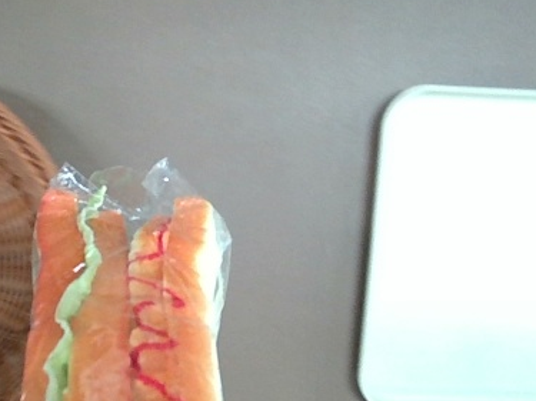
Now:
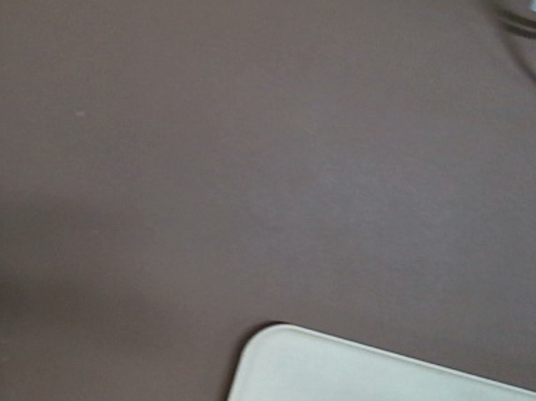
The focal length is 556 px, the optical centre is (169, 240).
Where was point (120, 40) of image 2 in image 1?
out of view
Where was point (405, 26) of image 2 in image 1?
out of view
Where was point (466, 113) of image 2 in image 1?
out of view
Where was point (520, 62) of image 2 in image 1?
out of view
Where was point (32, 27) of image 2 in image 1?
out of view
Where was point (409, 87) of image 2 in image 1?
out of view
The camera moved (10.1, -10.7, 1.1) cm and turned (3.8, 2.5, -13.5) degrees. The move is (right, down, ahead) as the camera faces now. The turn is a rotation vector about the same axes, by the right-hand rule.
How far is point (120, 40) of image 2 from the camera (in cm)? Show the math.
Match in image 1: out of view, so can't triangulate
Estimated depth ≈ 41.0 cm
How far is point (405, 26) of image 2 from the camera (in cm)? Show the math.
Match in image 1: out of view, so can't triangulate
Estimated depth ≈ 41.5 cm
